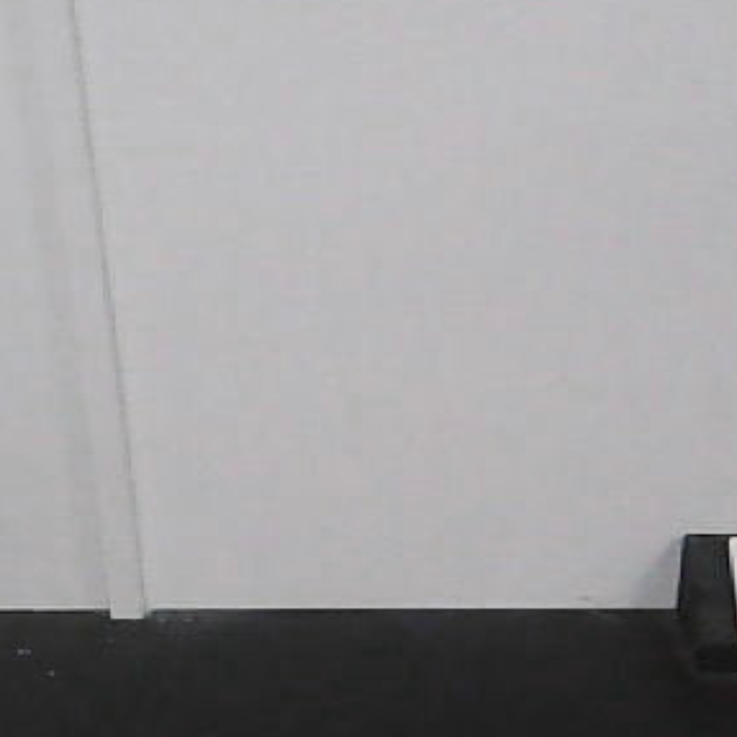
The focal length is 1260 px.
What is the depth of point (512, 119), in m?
0.848
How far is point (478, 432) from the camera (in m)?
0.944
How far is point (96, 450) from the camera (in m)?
0.941
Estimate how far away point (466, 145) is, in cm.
85.7
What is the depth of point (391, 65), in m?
0.834
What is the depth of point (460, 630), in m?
0.988
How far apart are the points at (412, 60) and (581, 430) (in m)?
0.290
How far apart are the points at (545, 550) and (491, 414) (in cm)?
12.1
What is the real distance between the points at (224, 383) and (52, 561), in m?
0.209
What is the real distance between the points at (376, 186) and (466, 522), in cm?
26.6
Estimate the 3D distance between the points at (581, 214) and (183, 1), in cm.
29.7
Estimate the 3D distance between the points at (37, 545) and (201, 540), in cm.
12.9
